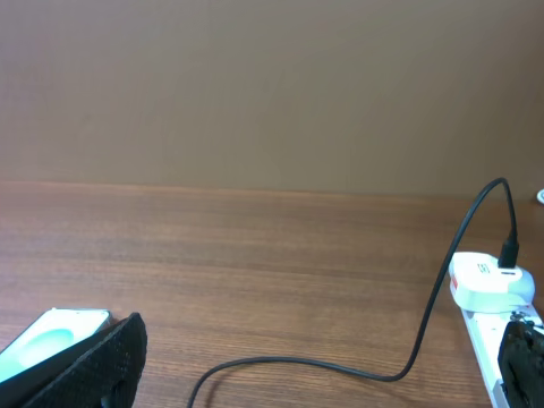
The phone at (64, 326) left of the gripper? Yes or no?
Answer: yes
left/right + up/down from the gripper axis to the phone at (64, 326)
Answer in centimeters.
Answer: left by 24.2 cm; down by 17.3 cm
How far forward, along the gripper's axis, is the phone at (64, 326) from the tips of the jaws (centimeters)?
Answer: ~18.6 cm
